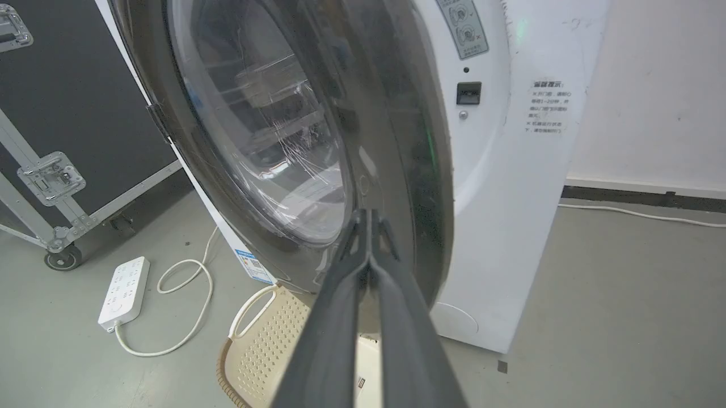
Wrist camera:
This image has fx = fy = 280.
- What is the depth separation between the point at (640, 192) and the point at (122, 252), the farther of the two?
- ~264 millimeters
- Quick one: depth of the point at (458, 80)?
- ~268 millimeters
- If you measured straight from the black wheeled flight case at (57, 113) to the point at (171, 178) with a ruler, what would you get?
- ~584 millimeters
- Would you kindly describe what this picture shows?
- A gripper is in front of a white front-loading washing machine with its round door open, with a woven basket, a power strip and a wheeled black case on the grey floor nearby.
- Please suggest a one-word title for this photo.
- Laundry
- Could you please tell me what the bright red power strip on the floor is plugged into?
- The power strip is white, not red.
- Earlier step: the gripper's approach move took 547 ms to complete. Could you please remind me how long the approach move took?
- The approach move took 547 ms.
